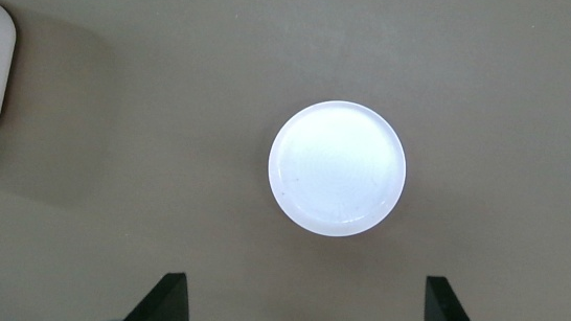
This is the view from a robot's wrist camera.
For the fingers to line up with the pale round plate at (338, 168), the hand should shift 16 mm right.
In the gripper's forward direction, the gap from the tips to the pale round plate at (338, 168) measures 397 mm.
